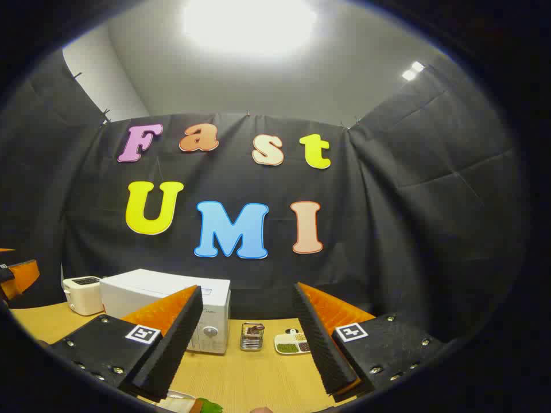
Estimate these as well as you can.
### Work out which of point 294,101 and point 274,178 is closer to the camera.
Point 274,178

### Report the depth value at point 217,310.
39.0 cm

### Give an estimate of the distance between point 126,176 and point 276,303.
111.7 cm

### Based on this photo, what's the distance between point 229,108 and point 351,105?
172.4 cm

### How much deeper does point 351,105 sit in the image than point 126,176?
130.7 cm

